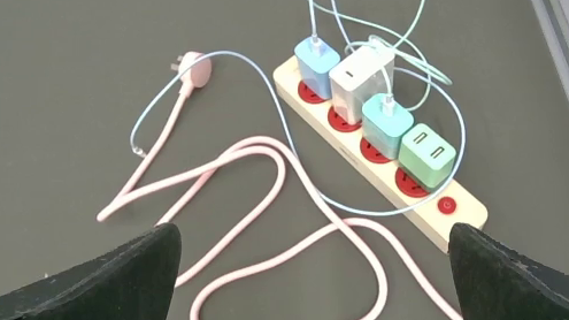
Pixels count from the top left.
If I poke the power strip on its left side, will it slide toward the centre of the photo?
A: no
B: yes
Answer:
A: no
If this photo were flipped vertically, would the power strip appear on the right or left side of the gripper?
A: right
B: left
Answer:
A: right
